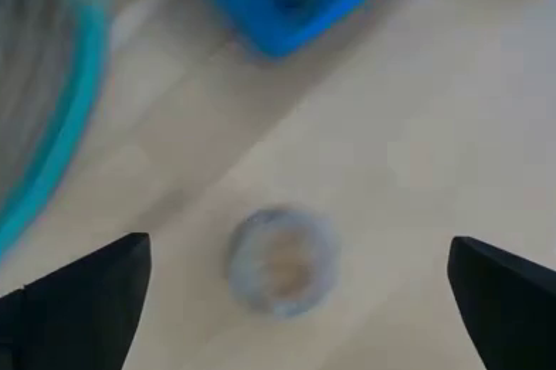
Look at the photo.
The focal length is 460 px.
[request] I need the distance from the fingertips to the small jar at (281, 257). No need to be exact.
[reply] 2 inches
